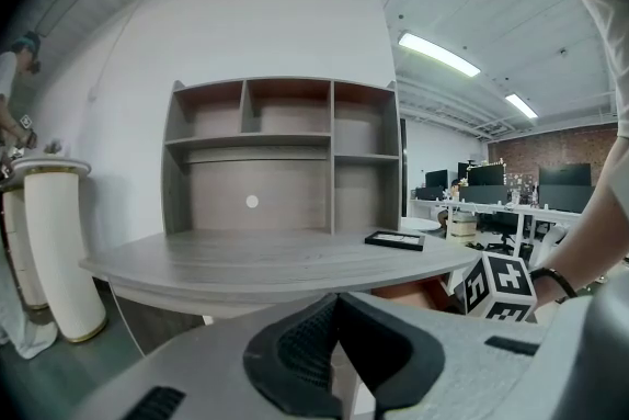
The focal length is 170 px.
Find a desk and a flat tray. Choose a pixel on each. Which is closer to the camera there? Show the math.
Desk: pixel (256, 257), depth: about 34.6 cm
Flat tray: pixel (395, 241), depth: about 41.8 cm
Compare the depths: 34.6 < 41.8
Answer: desk
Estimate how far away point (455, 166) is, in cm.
385.8
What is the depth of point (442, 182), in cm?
282.9
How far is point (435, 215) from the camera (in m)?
3.686
